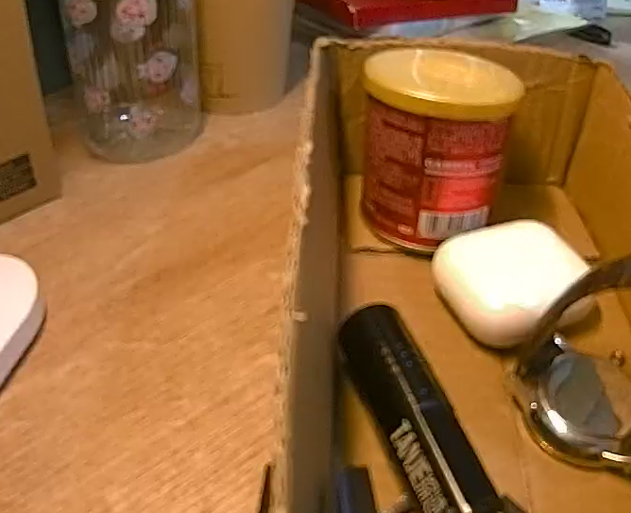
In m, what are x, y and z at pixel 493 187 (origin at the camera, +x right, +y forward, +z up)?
(0.064, 0.204, 0.026)

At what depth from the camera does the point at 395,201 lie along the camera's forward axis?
205 mm

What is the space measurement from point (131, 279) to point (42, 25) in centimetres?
20.6

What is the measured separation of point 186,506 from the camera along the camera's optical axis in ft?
0.453

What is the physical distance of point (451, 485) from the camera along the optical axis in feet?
0.397

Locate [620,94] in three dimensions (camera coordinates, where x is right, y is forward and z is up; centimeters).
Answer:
(12.1, 20.4, 6.8)

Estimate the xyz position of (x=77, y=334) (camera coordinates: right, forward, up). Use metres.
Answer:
(-0.081, 0.185, -0.025)

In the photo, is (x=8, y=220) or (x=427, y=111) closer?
(x=427, y=111)

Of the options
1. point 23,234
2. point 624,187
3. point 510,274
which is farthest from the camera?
point 23,234

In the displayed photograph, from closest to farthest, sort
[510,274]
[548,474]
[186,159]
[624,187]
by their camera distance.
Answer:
[548,474] < [510,274] < [624,187] < [186,159]

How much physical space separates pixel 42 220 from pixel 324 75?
137mm

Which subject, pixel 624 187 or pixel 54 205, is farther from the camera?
pixel 54 205

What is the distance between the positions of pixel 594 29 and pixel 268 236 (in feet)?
1.460

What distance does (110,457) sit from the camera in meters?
0.148

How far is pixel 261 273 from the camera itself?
0.212 meters

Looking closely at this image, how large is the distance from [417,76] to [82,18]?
0.148 meters

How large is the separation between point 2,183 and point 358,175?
6.21 inches

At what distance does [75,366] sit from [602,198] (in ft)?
0.685

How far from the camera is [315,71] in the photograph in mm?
186

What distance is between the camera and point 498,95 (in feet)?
0.594

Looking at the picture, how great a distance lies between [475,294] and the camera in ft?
0.569

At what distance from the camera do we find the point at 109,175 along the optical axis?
26.7cm

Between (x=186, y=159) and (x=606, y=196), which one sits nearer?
(x=606, y=196)
